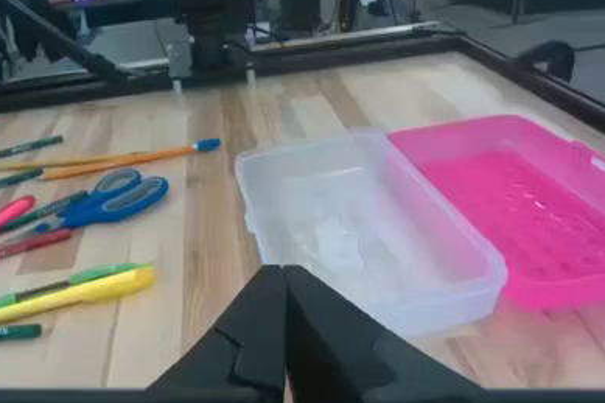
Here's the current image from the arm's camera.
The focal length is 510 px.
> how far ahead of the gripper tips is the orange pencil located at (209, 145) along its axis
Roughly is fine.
Ignoring sideways offset, the orange pencil located at (209, 145) is ahead of the fingertips along the gripper's axis by 0.44 meters.
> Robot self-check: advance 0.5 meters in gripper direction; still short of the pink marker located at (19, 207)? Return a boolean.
false
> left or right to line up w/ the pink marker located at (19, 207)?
From the hand's current position, the pink marker located at (19, 207) is to the left.
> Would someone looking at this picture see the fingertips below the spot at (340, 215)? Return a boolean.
True.
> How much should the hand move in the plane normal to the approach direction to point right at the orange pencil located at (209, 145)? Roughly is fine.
In the gripper frame, pointing the fingers straight at the orange pencil located at (209, 145) calls for a shift of 0.04 meters to the left and 0.08 meters down.
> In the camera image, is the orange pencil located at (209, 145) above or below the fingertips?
In the camera image, the orange pencil located at (209, 145) is above the fingertips.
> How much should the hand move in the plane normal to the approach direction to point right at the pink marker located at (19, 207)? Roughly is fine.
The in-plane displacement from the gripper axis to the pink marker located at (19, 207) amounts to 0.20 meters to the left and 0.11 meters down.
